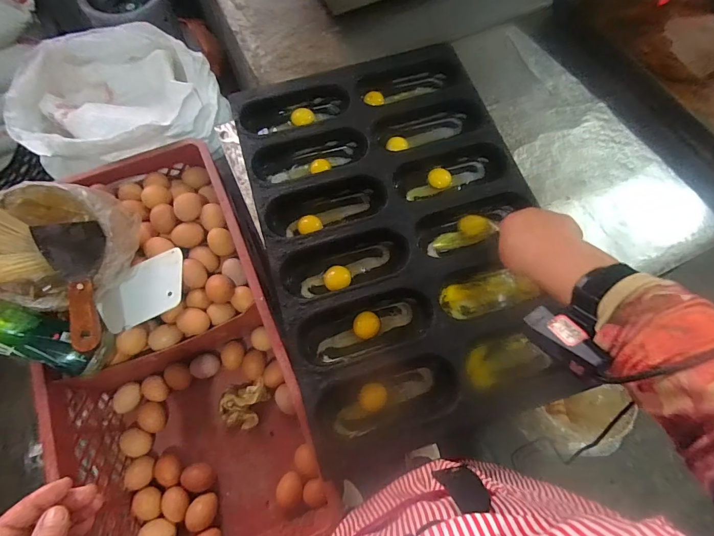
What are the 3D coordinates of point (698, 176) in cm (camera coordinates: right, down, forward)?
(60.8, -16.4, 68.2)

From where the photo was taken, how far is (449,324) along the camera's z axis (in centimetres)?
49.9

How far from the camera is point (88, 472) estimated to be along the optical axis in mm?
538

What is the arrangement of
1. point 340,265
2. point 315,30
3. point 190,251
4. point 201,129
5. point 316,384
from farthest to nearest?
point 315,30 > point 201,129 > point 190,251 > point 340,265 > point 316,384

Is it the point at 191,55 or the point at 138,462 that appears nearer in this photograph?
the point at 138,462

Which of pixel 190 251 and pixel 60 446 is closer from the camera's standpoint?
pixel 60 446

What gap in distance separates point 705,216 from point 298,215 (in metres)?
0.641

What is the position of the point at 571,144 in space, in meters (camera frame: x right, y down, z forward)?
(0.369, -0.212, 0.658)

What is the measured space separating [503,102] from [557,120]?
10.0 cm

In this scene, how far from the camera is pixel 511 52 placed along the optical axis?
0.718m

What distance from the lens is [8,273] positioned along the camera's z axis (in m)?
0.518

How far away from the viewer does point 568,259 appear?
1.174 ft

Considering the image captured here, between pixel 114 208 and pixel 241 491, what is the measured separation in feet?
1.602

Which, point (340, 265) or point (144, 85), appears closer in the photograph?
point (340, 265)

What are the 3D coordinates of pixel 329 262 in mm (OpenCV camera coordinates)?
(-40, -8, 568)

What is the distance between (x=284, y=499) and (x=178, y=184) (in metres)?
0.581

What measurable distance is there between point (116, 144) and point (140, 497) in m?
0.573

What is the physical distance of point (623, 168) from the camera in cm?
64.4

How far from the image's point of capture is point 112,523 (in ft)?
1.793

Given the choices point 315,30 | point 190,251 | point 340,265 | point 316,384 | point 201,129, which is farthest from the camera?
point 315,30

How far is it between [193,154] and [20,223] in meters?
0.284

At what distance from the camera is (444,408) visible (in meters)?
0.494

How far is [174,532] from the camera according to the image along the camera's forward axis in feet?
1.931
